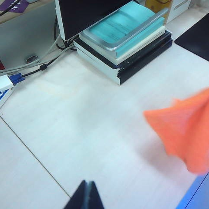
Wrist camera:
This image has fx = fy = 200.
From this vantage point, how far off is the black mat near (201, 37)? Give it in cm. Answer in JSON.
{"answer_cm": 78.3}
how far is it the black mat near (201, 37) to the spot at (75, 179)
Give it in cm. Answer in JSON.
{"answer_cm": 70.9}
Find the real distance, not the image one, between the rag near (190, 126) and the spot at (94, 103). Give it in cm. Answer in JSON.
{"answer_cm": 29.2}
